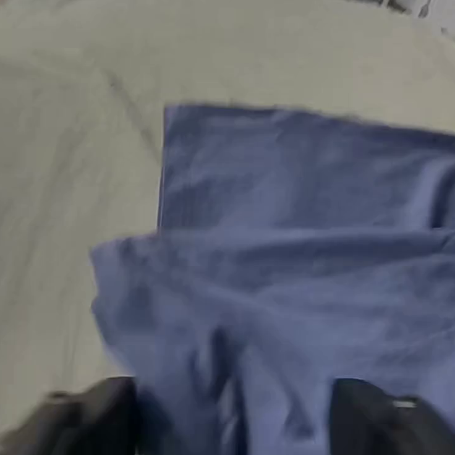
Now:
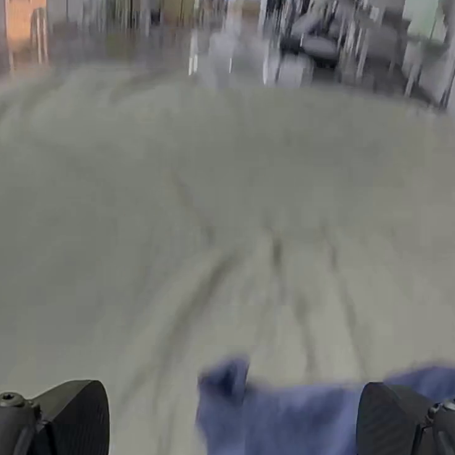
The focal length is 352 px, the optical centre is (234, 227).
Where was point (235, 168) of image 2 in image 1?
[180, 55]
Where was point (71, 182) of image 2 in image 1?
[2, 85]
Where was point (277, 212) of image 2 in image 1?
[224, 94]
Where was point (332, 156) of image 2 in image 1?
[291, 45]
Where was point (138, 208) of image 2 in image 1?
[68, 99]
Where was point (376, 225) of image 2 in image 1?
[337, 109]
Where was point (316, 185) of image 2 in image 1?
[271, 70]
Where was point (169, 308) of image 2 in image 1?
[91, 196]
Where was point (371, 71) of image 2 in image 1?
out of view
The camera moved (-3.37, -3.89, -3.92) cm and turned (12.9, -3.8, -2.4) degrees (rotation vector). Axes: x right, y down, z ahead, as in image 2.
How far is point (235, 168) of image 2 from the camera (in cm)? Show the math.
Same point in image 1: (180, 55)
Lens distortion: too large to triangulate
Estimated depth ≈ 48.6 cm
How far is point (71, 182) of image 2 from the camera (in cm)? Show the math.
Same point in image 1: (2, 85)
Lens distortion: too large to triangulate
Estimated depth ≈ 42.1 cm
